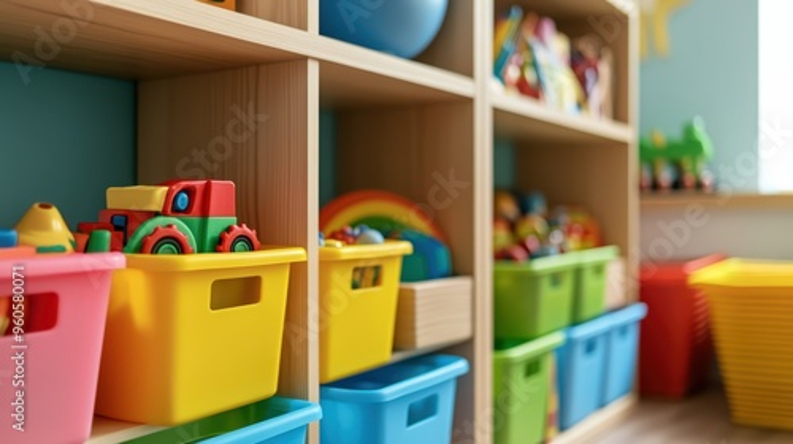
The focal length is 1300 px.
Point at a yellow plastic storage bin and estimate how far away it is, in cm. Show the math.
Pixel: (194, 335)
Opposite edges: (95, 408), (305, 256)
Span in the image = sqrt((305 - 95)^2 + (408 - 256)^2) = 259 px
Actual span: about 36.8 cm
Depth = focal length * actual span / span in the image = 1300 * 36.8 / 259 = 184.7 cm
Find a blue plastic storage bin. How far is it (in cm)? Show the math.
Pixel: (582, 370)
Opposite edges: (570, 427), (593, 319)
Span in the image = sqrt((593 - 570)^2 + (427 - 319)^2) = 110 px
Actual span: about 23.5 cm
Depth = focal length * actual span / span in the image = 1300 * 23.5 / 110 = 277.7 cm
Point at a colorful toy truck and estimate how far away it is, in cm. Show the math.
Pixel: (173, 219)
Opposite edges: (80, 224), (254, 232)
Span in the image = sqrt((254 - 80)^2 + (232 - 224)^2) = 174 px
Actual span: about 25.3 cm
Depth = focal length * actual span / span in the image = 1300 * 25.3 / 174 = 189.0 cm
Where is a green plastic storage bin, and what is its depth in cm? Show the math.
Pixel: (533, 297)
Opposite edges: (494, 332), (576, 257)
Span in the image = sqrt((576 - 494)^2 + (332 - 257)^2) = 111 px
Actual span: about 22.0 cm
Depth = focal length * actual span / span in the image = 1300 * 22.0 / 111 = 257.7 cm
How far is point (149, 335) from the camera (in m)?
1.83
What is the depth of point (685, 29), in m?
3.46
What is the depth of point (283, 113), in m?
1.99
